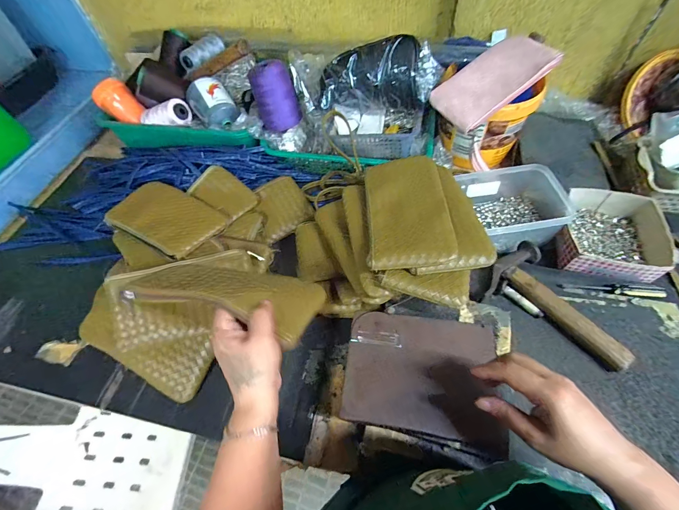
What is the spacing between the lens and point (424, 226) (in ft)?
1.40

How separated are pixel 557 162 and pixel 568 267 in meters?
0.25

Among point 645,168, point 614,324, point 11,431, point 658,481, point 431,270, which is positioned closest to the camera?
point 658,481

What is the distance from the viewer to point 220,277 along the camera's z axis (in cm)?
37.9

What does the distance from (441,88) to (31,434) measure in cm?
119.1

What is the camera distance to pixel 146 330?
440mm

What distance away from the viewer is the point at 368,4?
2.224ft

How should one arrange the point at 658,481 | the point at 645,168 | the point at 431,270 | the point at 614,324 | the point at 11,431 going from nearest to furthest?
the point at 658,481 < the point at 431,270 < the point at 614,324 < the point at 645,168 < the point at 11,431

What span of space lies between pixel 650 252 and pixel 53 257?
3.460 feet

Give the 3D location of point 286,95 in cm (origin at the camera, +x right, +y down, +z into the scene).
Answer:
(-10.2, -31.0, 61.9)

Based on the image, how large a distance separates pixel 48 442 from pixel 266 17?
115.4 centimetres

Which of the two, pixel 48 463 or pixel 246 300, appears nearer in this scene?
pixel 246 300

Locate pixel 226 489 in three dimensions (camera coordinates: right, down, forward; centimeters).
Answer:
(-9.5, 19.6, 26.6)

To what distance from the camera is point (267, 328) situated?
1.000 feet

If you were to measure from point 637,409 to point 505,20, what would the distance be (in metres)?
0.68

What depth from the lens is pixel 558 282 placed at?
489 millimetres

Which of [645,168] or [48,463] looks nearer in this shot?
[645,168]

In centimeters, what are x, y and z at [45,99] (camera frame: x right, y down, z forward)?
(-82.1, -43.3, 88.7)

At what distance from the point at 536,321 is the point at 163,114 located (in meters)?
0.78

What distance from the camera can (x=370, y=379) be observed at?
382mm

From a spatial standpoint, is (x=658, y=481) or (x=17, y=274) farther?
(x=17, y=274)

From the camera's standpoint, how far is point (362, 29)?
28.19 inches

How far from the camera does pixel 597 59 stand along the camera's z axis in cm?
64.0
